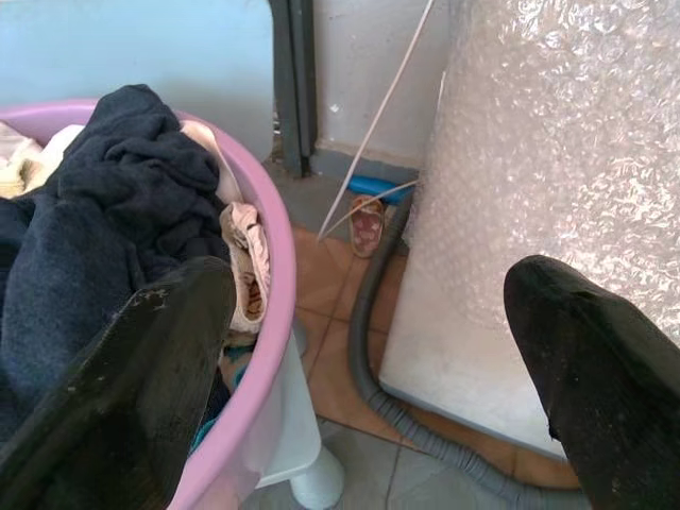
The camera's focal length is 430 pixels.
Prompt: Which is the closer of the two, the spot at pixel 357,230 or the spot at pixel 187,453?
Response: the spot at pixel 187,453

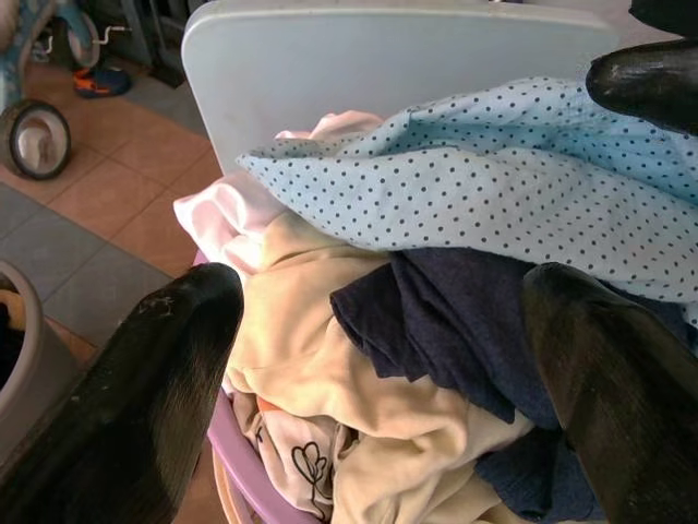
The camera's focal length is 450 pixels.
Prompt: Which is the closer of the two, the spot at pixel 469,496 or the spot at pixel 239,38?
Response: the spot at pixel 469,496

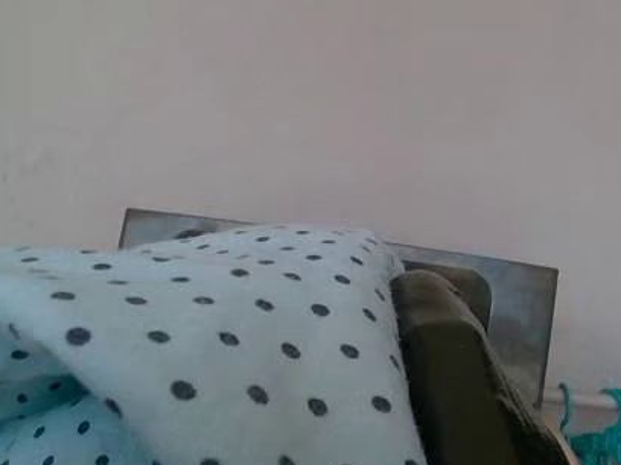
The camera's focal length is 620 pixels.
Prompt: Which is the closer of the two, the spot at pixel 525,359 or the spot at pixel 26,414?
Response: the spot at pixel 26,414

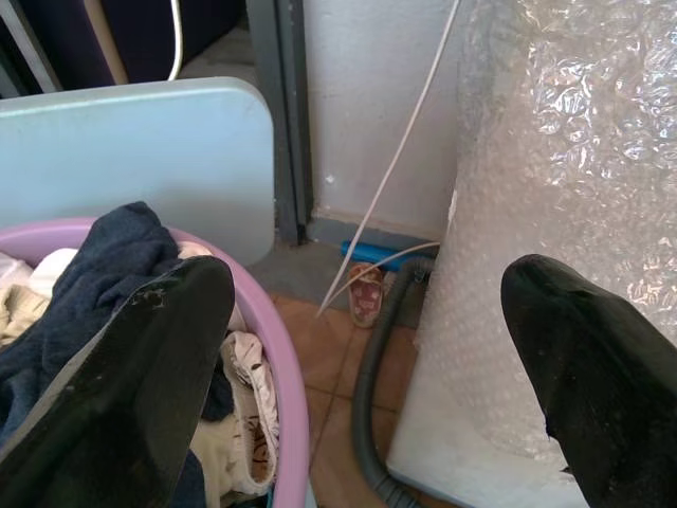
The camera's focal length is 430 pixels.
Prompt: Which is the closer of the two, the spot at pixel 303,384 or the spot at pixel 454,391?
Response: the spot at pixel 303,384

